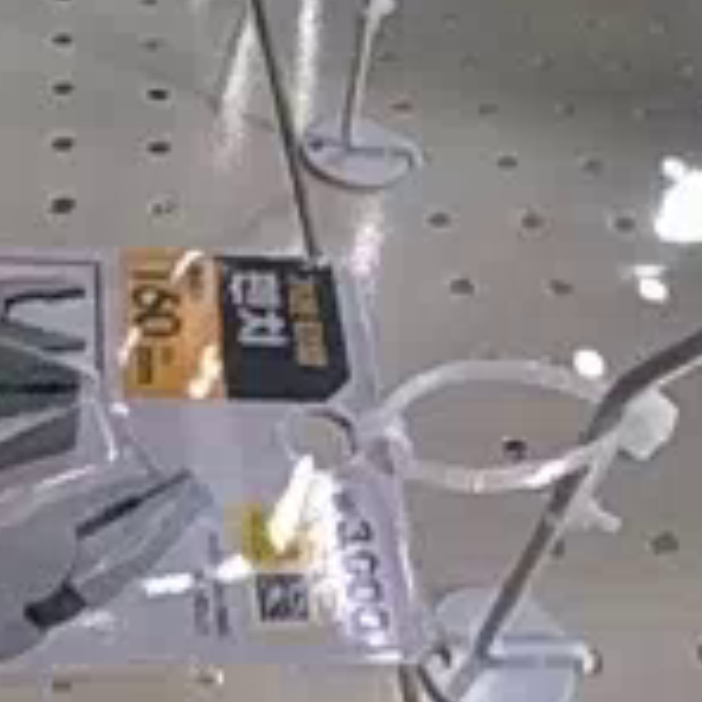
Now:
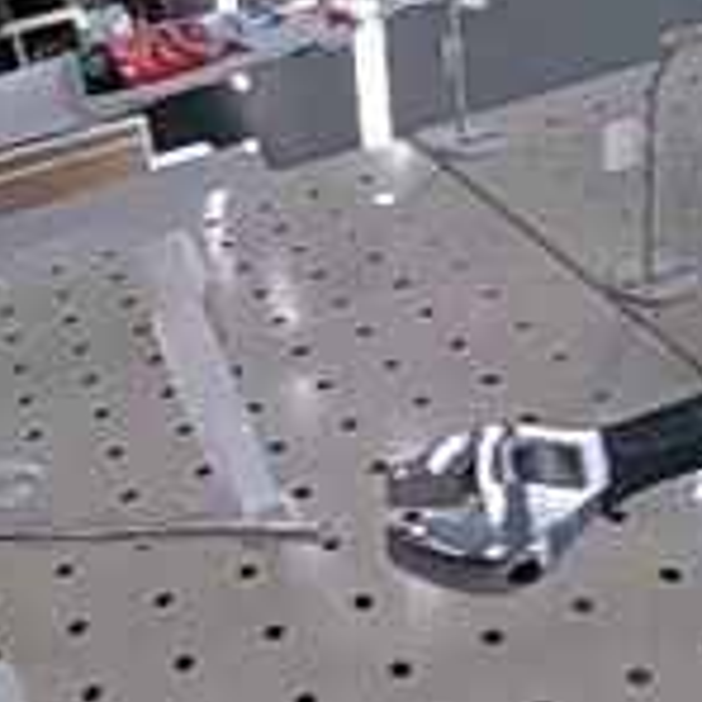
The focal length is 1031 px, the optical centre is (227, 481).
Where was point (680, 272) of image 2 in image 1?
out of view
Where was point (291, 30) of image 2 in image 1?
out of view
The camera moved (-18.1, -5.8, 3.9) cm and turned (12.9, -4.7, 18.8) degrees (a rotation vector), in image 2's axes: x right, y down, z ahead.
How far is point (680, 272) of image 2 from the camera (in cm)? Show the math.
Match in image 1: out of view, so can't triangulate
Estimated depth: about 42.4 cm
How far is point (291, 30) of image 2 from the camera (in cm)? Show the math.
Match in image 1: out of view, so can't triangulate
Estimated depth: about 46.9 cm
